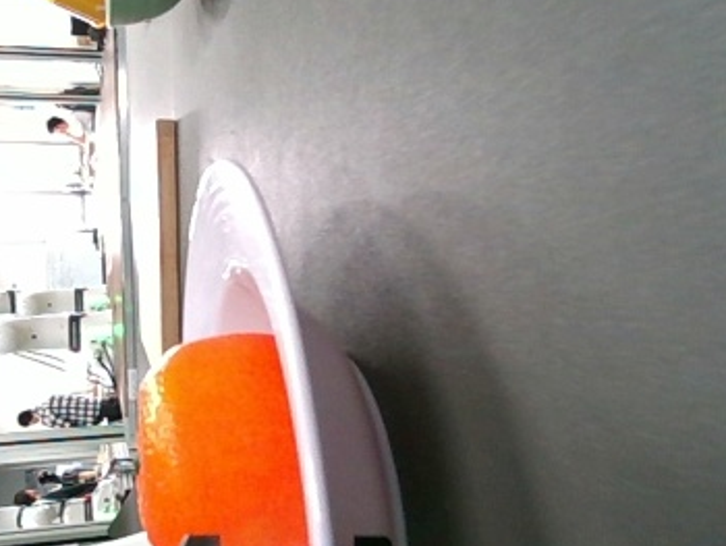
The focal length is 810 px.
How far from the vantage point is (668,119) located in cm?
10.5

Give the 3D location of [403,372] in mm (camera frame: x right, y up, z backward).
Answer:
(9, -24, -190)

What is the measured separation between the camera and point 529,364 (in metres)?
0.14

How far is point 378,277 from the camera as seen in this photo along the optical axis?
0.20 m

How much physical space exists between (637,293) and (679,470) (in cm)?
2.4

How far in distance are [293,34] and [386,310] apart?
126 millimetres

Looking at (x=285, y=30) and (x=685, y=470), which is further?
(x=285, y=30)

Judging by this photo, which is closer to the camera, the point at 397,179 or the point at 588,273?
the point at 588,273

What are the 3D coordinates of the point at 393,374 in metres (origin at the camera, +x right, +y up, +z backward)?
(0.007, -0.025, -0.196)

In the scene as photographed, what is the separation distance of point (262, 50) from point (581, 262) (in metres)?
0.23

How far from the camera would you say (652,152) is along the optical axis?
0.11 meters

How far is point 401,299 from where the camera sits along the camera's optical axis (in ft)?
0.63

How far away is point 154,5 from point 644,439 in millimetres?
452

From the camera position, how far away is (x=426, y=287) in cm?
17.7

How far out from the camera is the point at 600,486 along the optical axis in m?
0.12

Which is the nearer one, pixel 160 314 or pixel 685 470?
pixel 685 470

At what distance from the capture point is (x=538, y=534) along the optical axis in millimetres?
134

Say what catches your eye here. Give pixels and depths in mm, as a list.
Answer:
- plate [274,289]: 158 mm
- orange [227,445]: 189 mm
